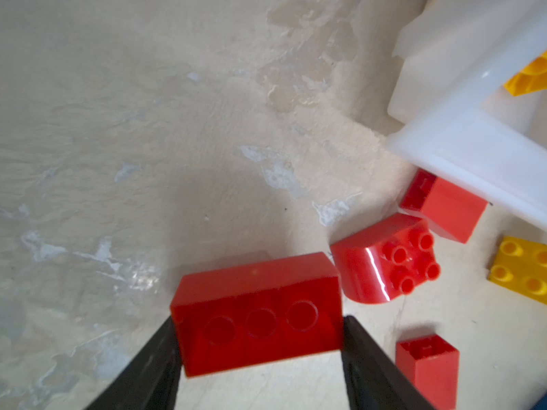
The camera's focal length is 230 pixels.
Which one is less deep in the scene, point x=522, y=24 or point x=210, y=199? Point x=522, y=24
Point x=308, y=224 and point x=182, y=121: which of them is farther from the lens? Point x=308, y=224
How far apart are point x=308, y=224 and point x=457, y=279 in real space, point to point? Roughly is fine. 0.11 m
